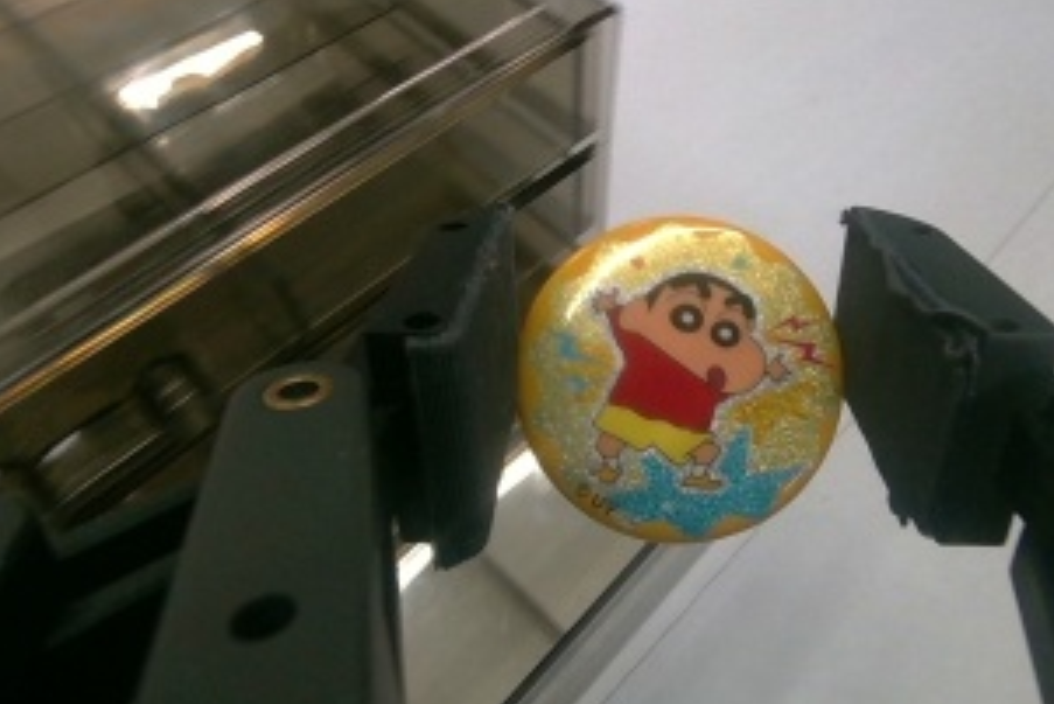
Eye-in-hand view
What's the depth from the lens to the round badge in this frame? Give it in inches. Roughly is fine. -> around 4in
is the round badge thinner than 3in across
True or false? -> true
